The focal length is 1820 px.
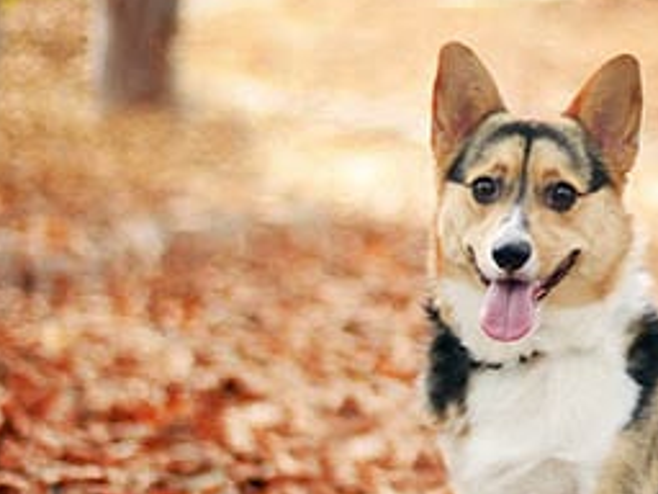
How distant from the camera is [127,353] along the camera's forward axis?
8179 mm

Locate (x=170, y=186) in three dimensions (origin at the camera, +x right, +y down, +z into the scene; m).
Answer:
(-1.02, -0.40, 12.00)

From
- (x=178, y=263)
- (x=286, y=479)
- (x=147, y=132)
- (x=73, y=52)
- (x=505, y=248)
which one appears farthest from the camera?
(x=73, y=52)

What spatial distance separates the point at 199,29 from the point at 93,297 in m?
11.2

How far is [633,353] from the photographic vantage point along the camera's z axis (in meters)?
4.65

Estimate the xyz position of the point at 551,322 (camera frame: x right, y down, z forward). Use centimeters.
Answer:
(56, 19, 460)

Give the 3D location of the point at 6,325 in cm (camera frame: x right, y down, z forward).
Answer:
(-142, 34, 827)

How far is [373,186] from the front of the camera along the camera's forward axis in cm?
1331

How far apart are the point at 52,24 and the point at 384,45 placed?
11.6 ft

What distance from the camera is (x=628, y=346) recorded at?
4.65m

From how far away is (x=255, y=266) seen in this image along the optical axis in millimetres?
10480

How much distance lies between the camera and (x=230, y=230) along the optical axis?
11.1 metres

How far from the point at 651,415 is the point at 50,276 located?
5.14m

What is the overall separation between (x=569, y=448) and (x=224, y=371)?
383 centimetres

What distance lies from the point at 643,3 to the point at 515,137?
16718mm

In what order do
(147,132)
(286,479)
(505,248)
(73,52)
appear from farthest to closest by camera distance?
1. (73,52)
2. (147,132)
3. (286,479)
4. (505,248)

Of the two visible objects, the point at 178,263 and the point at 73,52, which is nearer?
the point at 178,263

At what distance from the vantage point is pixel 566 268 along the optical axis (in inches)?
179

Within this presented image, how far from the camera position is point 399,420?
25.6 ft

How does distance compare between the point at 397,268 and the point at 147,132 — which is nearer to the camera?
the point at 397,268

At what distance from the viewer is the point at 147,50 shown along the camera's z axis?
586 inches

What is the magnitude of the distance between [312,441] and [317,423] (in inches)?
11.4
